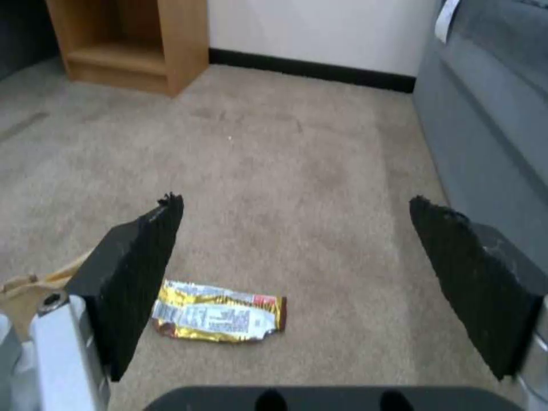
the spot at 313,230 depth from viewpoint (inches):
22.0
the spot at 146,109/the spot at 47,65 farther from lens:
spot at 47,65
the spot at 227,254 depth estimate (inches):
20.0
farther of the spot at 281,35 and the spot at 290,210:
spot at 281,35
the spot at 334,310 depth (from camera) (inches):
17.3
